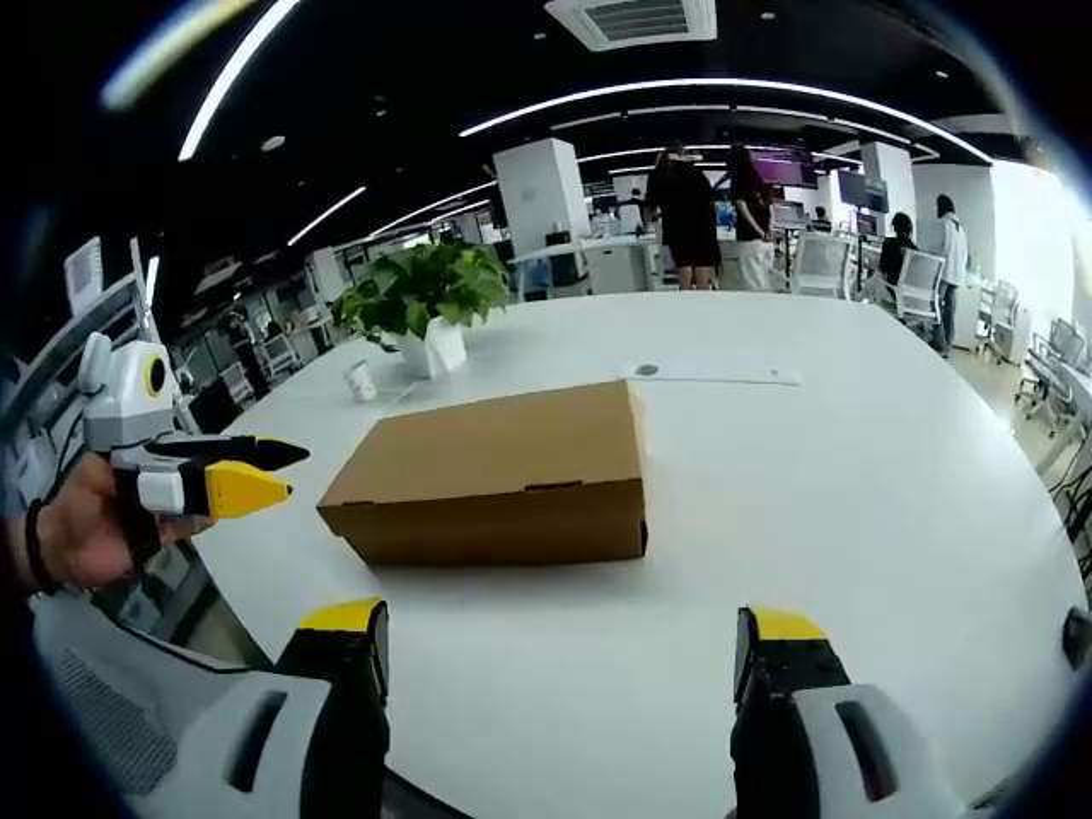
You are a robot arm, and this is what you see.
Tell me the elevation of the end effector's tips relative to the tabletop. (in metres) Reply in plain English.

The drop is 0.134 m.

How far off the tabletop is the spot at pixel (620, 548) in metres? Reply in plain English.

It's 0.018 m up.

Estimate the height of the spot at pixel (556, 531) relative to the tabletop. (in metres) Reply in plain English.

Its height is 0.047 m.

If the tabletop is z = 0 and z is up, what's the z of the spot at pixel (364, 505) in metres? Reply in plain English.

Its height is 0.089 m.

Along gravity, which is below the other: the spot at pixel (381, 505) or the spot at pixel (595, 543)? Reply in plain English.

It's the spot at pixel (595, 543).

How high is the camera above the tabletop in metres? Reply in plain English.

The camera is at 0.252 m.

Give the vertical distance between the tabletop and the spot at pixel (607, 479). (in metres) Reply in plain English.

Its height is 0.094 m.

